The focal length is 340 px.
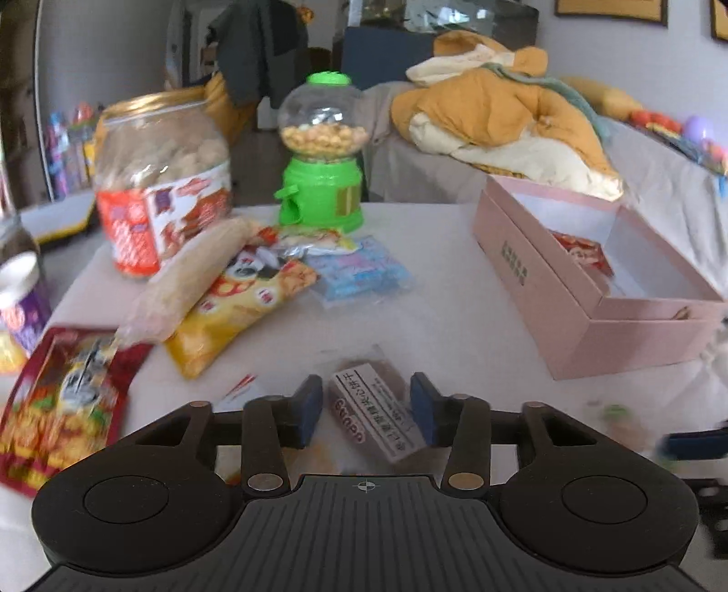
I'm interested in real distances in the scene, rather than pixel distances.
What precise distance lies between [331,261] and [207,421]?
17.4cm

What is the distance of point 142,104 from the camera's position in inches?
6.75

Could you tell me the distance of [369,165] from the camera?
1390 millimetres

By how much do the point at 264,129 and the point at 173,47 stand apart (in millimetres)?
2460

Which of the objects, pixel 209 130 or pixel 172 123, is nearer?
pixel 172 123

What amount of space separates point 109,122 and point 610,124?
4.186 feet

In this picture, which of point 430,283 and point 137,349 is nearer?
point 137,349

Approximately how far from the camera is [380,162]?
1238 millimetres

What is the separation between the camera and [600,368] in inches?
7.39

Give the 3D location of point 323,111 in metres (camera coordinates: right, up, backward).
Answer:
(-0.036, 0.160, -0.256)

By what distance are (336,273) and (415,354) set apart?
77mm

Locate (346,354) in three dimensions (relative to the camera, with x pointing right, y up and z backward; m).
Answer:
(-0.011, -0.031, -0.196)

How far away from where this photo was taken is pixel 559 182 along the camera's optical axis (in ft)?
2.204

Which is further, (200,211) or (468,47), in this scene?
(468,47)

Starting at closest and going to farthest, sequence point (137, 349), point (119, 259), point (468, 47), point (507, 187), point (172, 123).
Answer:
1. point (137, 349)
2. point (172, 123)
3. point (119, 259)
4. point (507, 187)
5. point (468, 47)

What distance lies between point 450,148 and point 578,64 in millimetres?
952

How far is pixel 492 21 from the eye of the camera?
52.71 inches

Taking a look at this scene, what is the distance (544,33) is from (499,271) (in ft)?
5.869

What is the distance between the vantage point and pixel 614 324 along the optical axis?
0.535 ft

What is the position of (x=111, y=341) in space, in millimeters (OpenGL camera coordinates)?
(-153, -25, -162)

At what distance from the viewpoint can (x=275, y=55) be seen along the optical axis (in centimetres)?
98.6

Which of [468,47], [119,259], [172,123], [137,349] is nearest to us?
[137,349]

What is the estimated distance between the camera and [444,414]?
9.7cm
